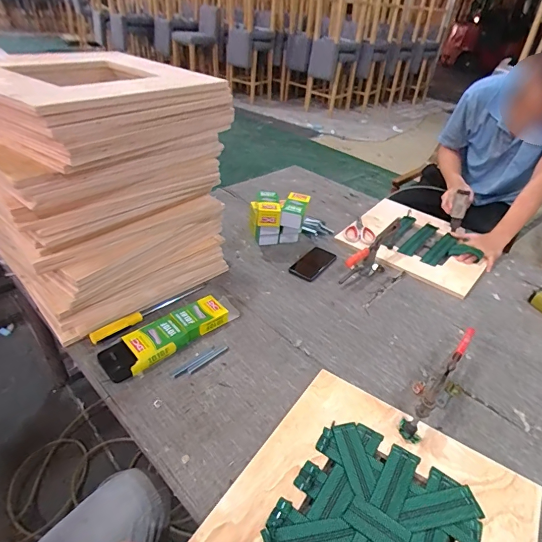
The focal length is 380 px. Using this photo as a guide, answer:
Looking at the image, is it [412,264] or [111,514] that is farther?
[412,264]

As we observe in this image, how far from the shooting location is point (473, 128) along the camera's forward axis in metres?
1.353

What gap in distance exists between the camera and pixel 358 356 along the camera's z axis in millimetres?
837

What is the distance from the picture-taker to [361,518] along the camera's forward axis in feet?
1.833

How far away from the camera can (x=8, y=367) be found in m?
1.394

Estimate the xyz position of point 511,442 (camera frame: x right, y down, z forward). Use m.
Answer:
(0.444, 0.316, 0.701)

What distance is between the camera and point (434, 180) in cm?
158.5

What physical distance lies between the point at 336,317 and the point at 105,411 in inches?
33.03

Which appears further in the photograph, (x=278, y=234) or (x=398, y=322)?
(x=278, y=234)

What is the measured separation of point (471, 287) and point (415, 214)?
0.402 meters

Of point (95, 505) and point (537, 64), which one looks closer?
point (95, 505)

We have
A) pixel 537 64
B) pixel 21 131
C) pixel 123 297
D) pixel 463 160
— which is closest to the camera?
pixel 21 131

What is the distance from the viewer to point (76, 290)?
0.734 m

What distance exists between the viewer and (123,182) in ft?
2.447

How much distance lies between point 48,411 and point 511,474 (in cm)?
129.1

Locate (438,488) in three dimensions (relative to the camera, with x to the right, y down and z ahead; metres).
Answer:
(0.266, 0.346, 0.603)

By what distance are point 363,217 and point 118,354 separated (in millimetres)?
937

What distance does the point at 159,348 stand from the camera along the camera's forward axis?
2.532 ft

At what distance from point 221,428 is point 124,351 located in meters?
0.260

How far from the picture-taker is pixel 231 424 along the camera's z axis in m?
0.682

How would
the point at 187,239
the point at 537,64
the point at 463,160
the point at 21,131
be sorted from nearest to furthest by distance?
the point at 21,131, the point at 187,239, the point at 537,64, the point at 463,160

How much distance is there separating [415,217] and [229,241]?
683 millimetres

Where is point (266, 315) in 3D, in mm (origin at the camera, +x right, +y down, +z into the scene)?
(-12, 109, 927)
